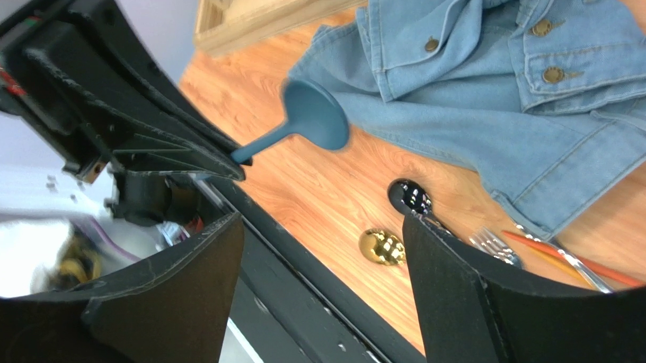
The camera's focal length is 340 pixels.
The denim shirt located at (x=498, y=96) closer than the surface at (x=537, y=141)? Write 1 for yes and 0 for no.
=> 0
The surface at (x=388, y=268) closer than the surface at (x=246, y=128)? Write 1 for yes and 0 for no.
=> 1
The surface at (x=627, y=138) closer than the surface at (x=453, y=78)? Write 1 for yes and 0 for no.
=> 1
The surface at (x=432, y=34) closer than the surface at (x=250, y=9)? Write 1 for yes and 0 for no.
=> 1
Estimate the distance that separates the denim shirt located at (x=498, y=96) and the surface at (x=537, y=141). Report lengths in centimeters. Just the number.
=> 8
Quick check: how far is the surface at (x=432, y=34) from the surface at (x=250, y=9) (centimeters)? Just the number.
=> 38
